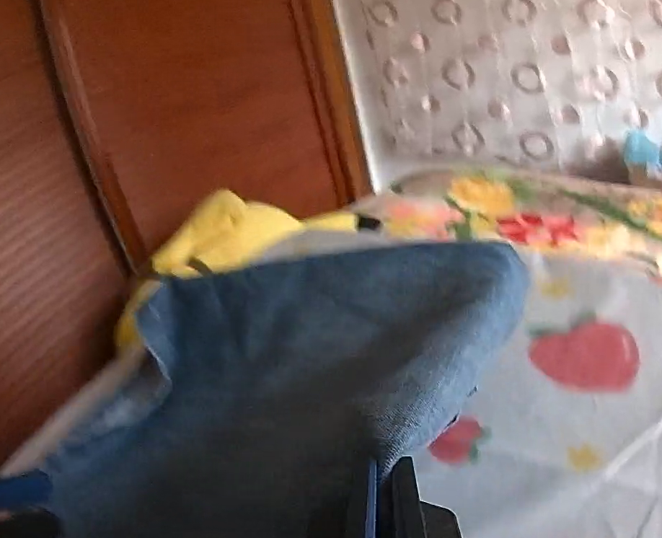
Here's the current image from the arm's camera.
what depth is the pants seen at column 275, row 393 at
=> Approximately 18.9 cm
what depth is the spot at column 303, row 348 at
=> Approximately 19.9 cm
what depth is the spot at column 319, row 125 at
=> Approximately 126.3 cm
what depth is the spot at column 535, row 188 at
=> Approximately 120.2 cm
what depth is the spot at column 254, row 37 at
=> Approximately 102.5 cm
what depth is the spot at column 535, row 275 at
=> Approximately 34.3 cm
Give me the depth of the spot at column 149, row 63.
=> Approximately 81.4 cm
